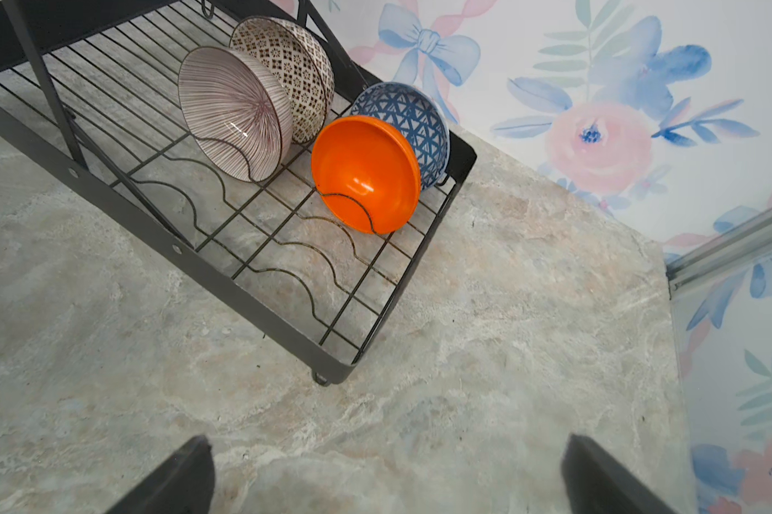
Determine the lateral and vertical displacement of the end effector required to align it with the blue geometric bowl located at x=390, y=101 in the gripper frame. 0.5 centimetres to the right / 4.2 centimetres up
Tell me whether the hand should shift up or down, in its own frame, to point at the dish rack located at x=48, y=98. Up
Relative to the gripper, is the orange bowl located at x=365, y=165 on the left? Yes
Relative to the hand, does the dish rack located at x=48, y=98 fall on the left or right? Left
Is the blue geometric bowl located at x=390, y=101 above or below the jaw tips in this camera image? Above
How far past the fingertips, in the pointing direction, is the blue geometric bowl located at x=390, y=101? Approximately 31.9 centimetres
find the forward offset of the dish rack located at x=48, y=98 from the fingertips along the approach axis Approximately 18.0 centimetres
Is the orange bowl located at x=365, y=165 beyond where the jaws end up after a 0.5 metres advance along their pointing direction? No
